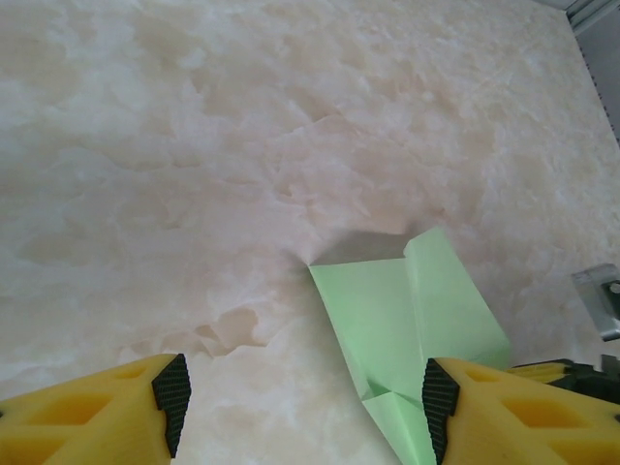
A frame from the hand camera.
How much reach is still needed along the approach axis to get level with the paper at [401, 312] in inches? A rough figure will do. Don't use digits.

six inches

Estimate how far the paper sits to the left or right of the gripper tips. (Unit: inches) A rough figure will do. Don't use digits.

right three inches

